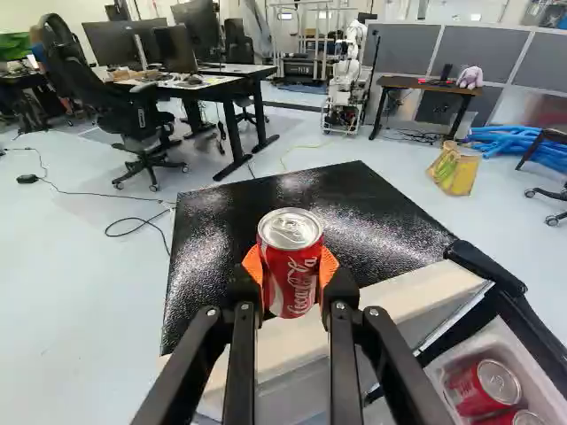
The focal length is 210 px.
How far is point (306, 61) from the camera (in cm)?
489.9
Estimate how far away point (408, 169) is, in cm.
219.3
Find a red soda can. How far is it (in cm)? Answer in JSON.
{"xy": [290, 232], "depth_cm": 17.2}
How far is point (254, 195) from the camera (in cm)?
45.9
